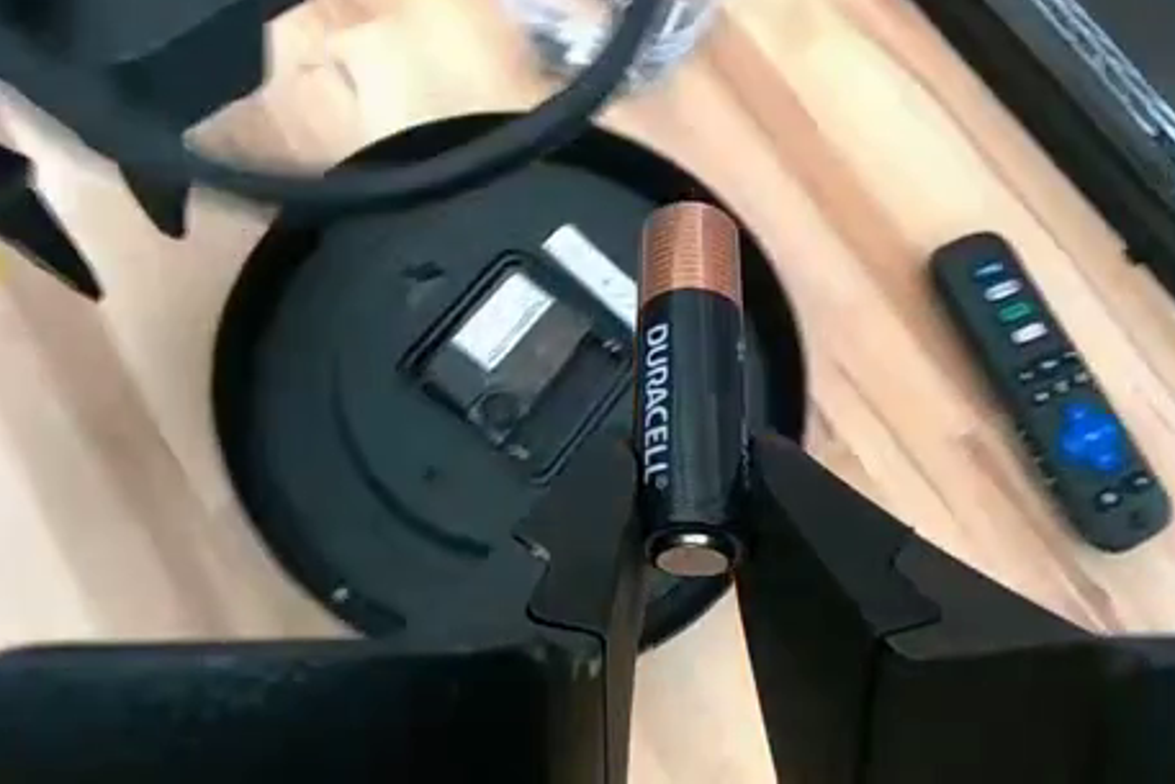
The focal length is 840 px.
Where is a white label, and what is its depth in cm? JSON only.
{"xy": [512, 309], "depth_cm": 29.5}
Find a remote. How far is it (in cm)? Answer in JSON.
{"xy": [1101, 479], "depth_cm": 32.6}
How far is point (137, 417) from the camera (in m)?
0.300
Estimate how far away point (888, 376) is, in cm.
35.1
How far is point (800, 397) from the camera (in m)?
0.316
